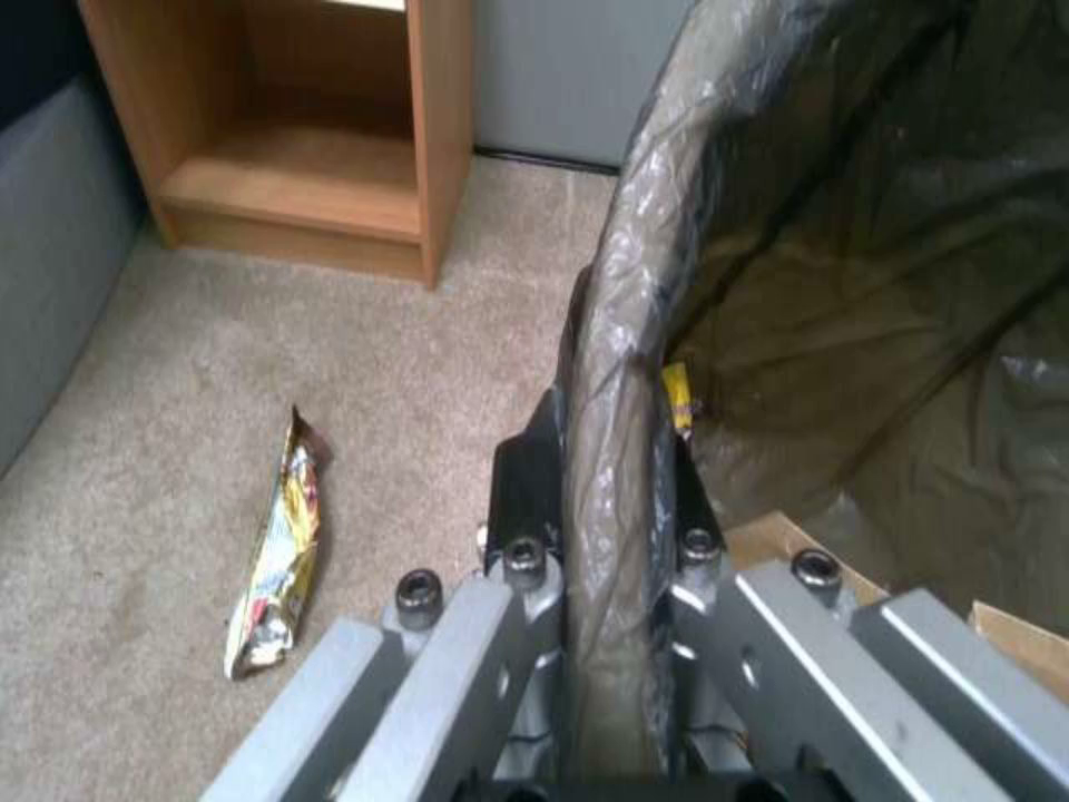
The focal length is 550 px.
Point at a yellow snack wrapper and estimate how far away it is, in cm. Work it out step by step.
Position in the image: (278, 547)
Edges: (259, 541), (316, 558)
Size in pixels = sqrt((316 - 259)^2 + (558 - 541)^2) = 59 px
Real size: about 6.1 cm
Depth = focal length * real size / size in pixels = 550 * 6.1 / 59 = 56.9 cm
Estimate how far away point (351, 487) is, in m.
0.60
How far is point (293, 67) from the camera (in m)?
0.96
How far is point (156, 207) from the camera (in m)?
0.78
